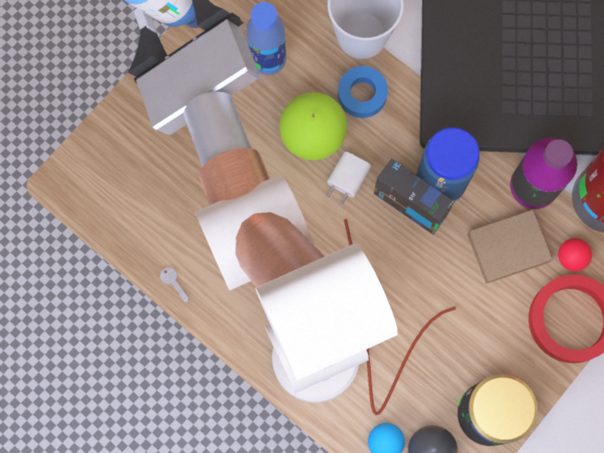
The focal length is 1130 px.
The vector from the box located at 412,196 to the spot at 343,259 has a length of 0.48 m.
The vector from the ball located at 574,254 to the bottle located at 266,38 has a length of 0.44 m.
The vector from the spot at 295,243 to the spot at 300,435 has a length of 1.11 m.
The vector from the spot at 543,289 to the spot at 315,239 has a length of 0.28 m.
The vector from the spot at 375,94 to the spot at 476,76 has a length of 0.13 m.
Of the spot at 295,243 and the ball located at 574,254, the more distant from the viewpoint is the ball located at 574,254.
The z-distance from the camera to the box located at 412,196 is 1.30 m.
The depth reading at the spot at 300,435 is 1.96 m.
